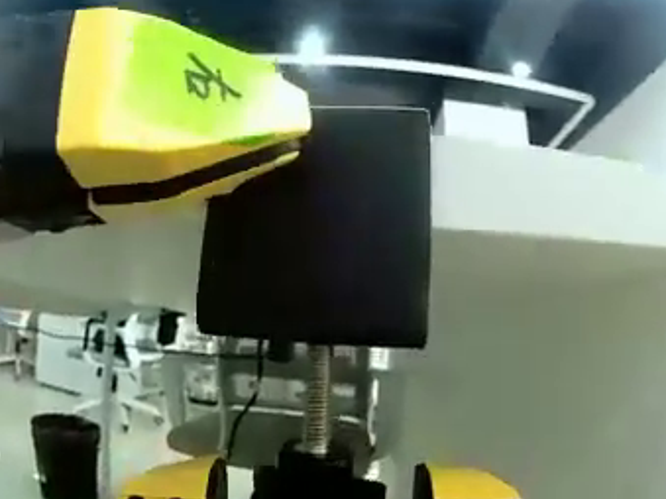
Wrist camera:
Does pixel x=315, y=67 lie farther from the camera than pixel x=277, y=150?
Yep
What's the z-distance of pixel x=201, y=87 from the camera? Tell me briefly.
Estimated at 63 millimeters.
i need the depth for pixel x=142, y=384
Tell me briefly.
Approximately 2237 millimeters.
